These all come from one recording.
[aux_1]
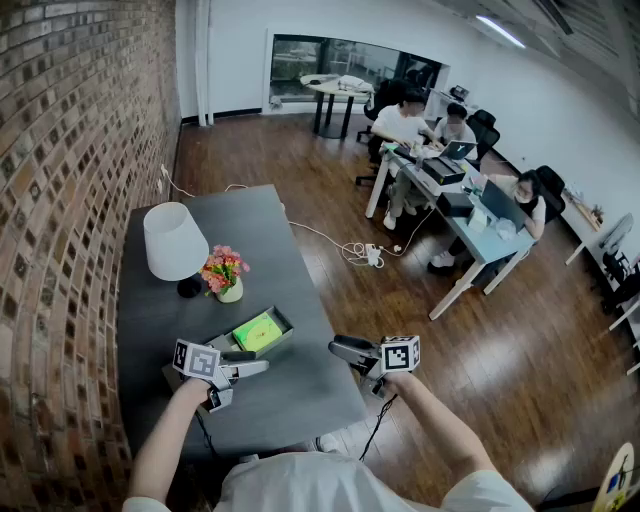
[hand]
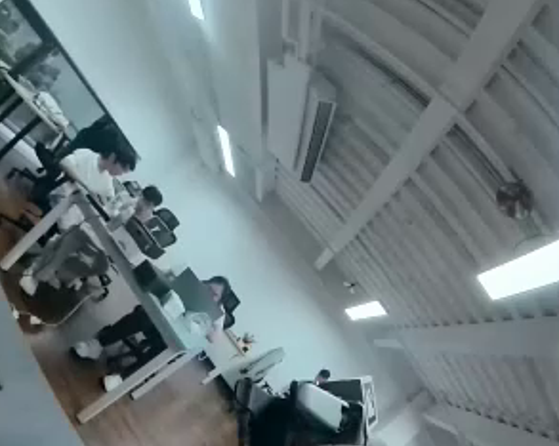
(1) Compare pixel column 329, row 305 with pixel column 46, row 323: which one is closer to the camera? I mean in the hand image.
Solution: Pixel column 46, row 323
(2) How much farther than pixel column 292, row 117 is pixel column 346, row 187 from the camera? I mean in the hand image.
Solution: 0.55 m
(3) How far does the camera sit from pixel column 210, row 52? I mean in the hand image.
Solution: 3.48 m
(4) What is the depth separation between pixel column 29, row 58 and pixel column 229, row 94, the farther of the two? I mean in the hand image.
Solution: 1.37 m
